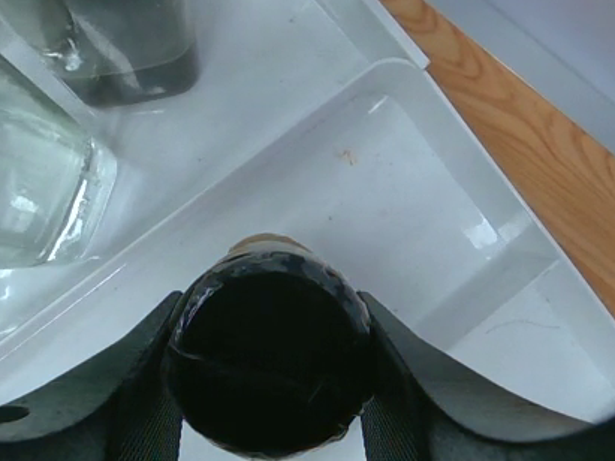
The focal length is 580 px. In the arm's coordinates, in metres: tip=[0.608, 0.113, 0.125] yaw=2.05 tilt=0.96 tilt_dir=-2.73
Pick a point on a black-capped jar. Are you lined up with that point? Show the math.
Black-capped jar: pixel (273, 373)
Where the gripper would land if it went straight down: (273, 307)
Offset right in the image ≈ -0.004 m
Offset up in the image ≈ -0.012 m
Image right, in the arm's axes = (cos(yaw), sin(yaw)) = (cos(2.05), sin(2.05)) = (-0.461, 0.887)
Image up, in the arm's axes = (-sin(yaw), cos(yaw)) = (-0.887, -0.461)
Move = offset right * image right + offset up * image up = -0.004 * (-0.461, 0.887) + (-0.012) * (-0.887, -0.461) = (0.012, 0.002) m
New position = tip + move = (0.608, 0.113) + (0.012, 0.002) = (0.620, 0.115) m
Length of the move = sqrt(0.012^2 + 0.002^2) = 0.012 m
Lined up (within 0.02 m)? 0.012 < 0.02, so yes
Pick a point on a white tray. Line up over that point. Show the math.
White tray: pixel (404, 156)
Where the gripper would land if it went straight down: (273, 307)
Offset right in the image ≈ 0.065 m
Offset up in the image ≈ 0.060 m
Image right, in the arm's axes = (cos(yaw), sin(yaw)) = (cos(2.05), sin(2.05)) = (-0.461, 0.887)
Image up, in the arm's axes = (-sin(yaw), cos(yaw)) = (-0.887, -0.461)
Move = offset right * image right + offset up * image up = 0.065 * (-0.461, 0.887) + 0.060 * (-0.887, -0.461) = (-0.083, 0.030) m
New position = tip + move = (0.608, 0.113) + (-0.083, 0.030) = (0.525, 0.143) m
Length of the move = sqrt((-0.083)^2 + 0.030^2) = 0.088 m
Lined up already (within 0.02 m)? 0.088 >= 0.02, so no
